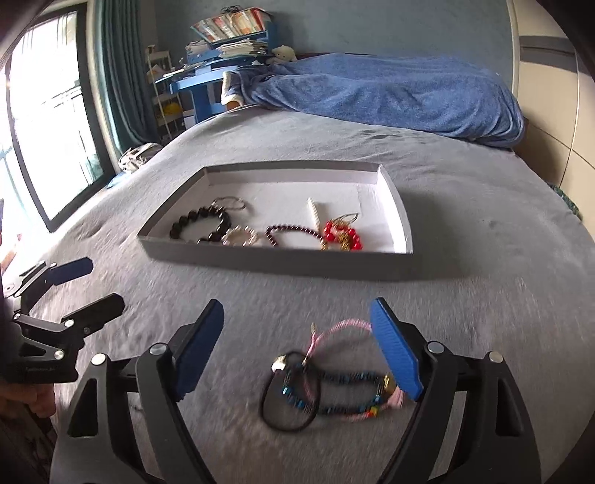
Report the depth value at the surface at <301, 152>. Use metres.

about 0.469 metres

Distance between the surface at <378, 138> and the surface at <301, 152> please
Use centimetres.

about 24.0 centimetres

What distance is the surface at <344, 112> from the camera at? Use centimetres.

about 80.3 centimetres

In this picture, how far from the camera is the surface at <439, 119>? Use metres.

about 0.648 metres

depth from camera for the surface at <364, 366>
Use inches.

about 5.6 inches

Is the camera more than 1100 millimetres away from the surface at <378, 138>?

no

